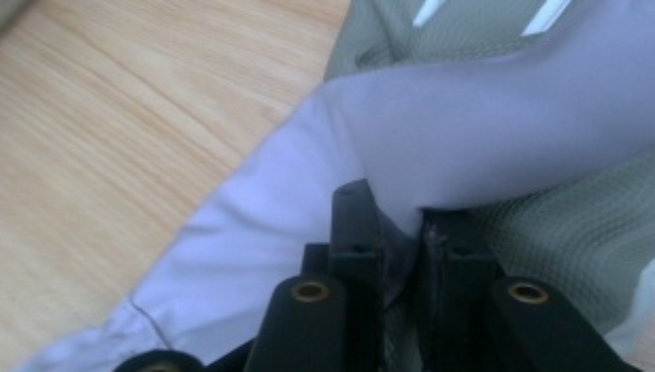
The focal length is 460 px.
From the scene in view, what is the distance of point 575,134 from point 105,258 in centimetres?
13.3

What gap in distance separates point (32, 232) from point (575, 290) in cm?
15.9

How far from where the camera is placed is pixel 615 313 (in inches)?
3.49

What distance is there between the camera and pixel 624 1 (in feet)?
0.247

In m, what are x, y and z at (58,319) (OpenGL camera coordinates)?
(-0.080, -0.040, -0.140)

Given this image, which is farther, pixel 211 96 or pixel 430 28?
pixel 211 96

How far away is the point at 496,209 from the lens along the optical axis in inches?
4.06

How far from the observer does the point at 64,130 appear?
0.167 metres

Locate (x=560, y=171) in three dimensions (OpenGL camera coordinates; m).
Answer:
(0.043, 0.003, -0.083)

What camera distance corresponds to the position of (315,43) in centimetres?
15.8

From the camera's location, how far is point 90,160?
0.524ft

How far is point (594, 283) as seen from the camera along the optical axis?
3.58 inches

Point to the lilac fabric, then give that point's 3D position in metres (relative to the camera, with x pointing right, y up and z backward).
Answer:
[490,137], at (0.030, 0.009, -0.083)

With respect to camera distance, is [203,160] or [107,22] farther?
[107,22]

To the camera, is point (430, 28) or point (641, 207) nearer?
point (641, 207)

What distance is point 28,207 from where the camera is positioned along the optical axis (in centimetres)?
15.8

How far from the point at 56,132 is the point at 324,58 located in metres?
0.099

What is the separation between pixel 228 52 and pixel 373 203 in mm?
97
